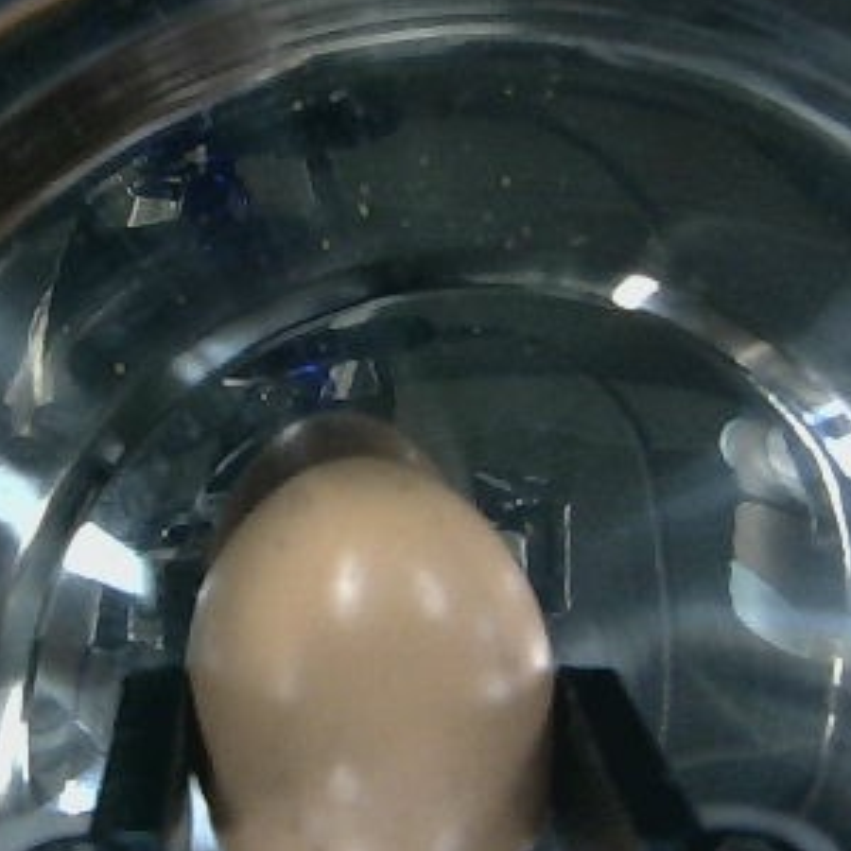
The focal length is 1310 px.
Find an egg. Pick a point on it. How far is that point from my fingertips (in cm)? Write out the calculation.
Where the fingertips would meet: at (370, 748), depth ≈ 16.0 cm
Egg: at (364, 653), depth ≈ 13.7 cm
Forward = object depth − fingertip depth = 13.7 − 16.0 = -2.3 cm
Right of the fingertips ≈ -0.2 cm
Down from the fingertips ≈ -1.8 cm
Straight-line distance = √(forward² + right² + down²) = √((-2.3)² + (-0.2)² + (-1.8)²) = 2.9 cm
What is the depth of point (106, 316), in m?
0.165
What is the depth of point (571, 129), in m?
0.165
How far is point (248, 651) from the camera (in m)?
0.141
